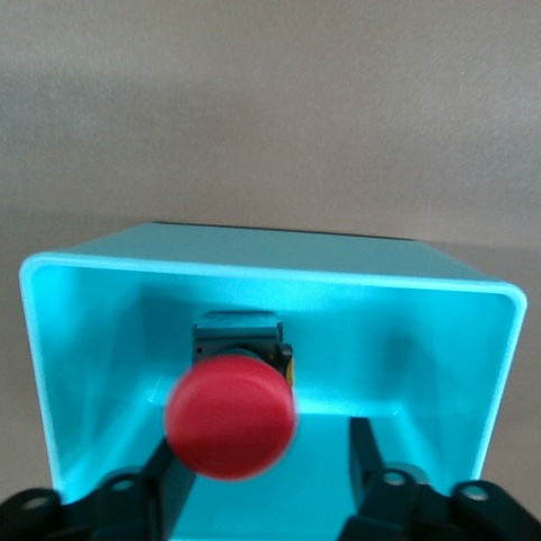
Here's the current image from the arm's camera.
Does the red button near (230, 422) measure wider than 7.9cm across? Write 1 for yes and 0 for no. 0
